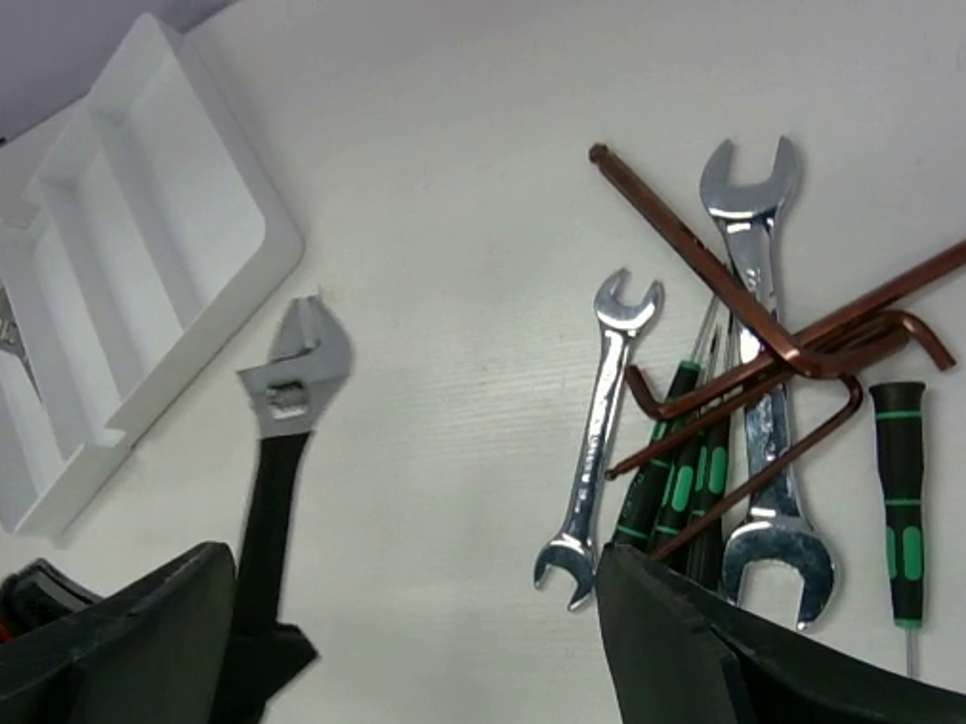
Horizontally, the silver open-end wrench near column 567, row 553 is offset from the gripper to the right.
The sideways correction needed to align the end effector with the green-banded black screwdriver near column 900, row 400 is 19.1cm to the right.
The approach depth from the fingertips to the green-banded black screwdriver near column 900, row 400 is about 12.8cm.
